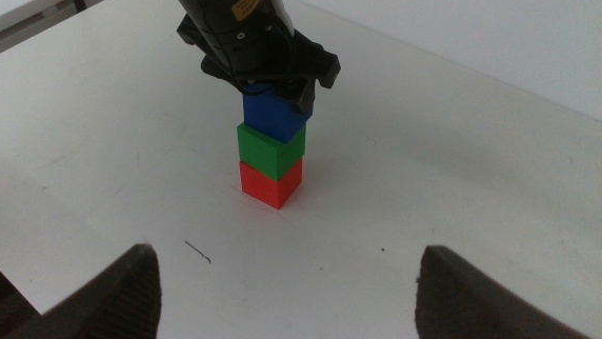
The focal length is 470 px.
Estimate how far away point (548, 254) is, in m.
0.48
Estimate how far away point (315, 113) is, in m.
0.63
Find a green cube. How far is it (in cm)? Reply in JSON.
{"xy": [271, 156], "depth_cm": 46.0}
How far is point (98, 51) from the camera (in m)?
0.73
